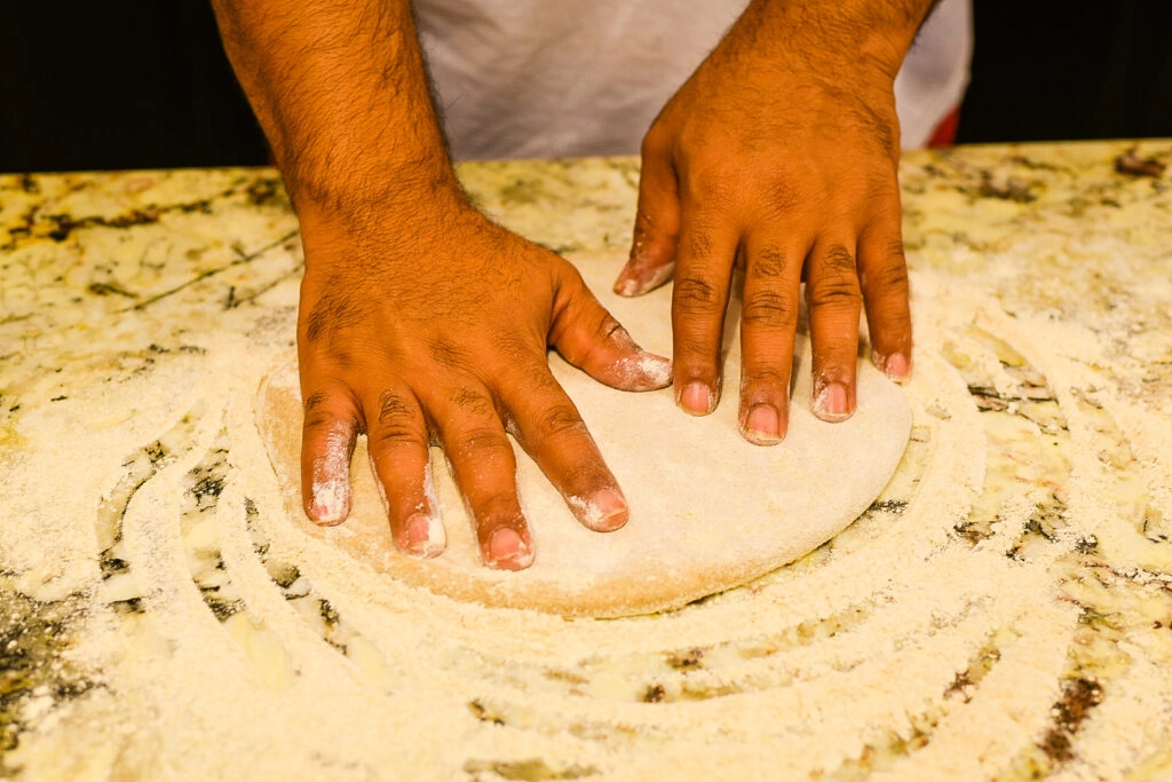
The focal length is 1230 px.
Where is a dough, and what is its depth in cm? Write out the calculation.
Location: (660, 480)
Opposite edges: (294, 518), (899, 456)
Apparent size = sqrt((899 - 294)^2 + (518 - 456)^2) = 608 px
Real size ≈ 24.0 cm
Depth = focal length * real size / apparent size = 1230 * 24.0 / 608 = 48.6 cm
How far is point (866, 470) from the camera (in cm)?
50.1
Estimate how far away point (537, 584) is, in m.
0.454
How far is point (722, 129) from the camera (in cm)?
57.8
